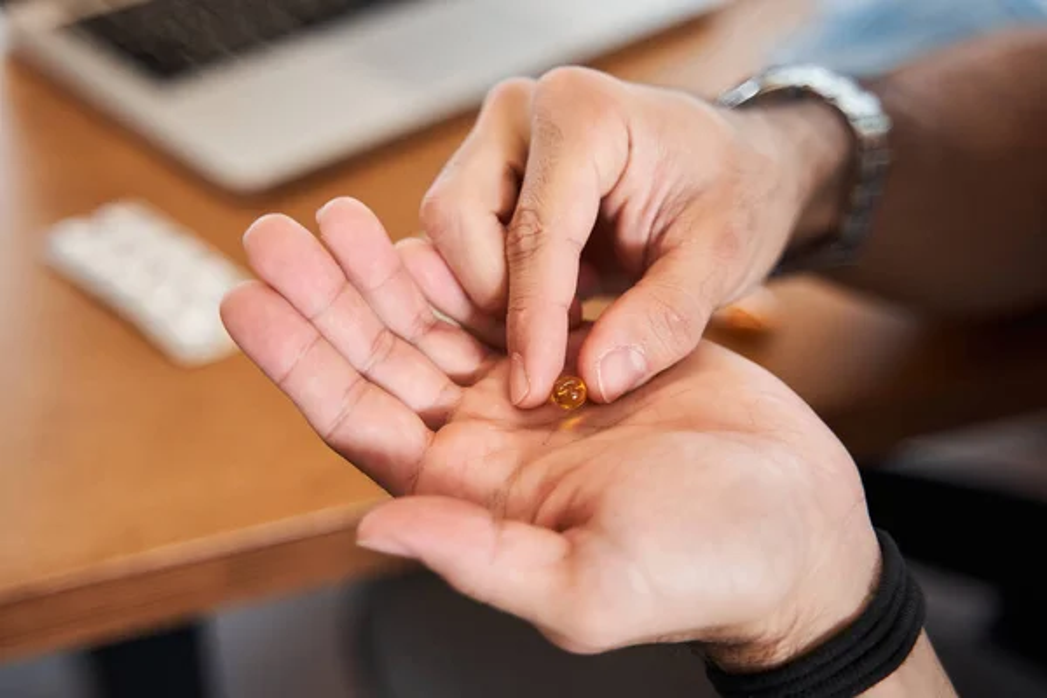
Prompt: How wide is the silver wristwatch at 866,150 from the gripper's point of view?
A) 1.3 inches
B) 2.7 inches
Response: B)

Prompt: What distance is the silver wristwatch at 866,150 from the camera at?
A) 235.1 inches
B) 24.5 inches
C) 52.0 inches
D) 110.6 inches
Response: B)

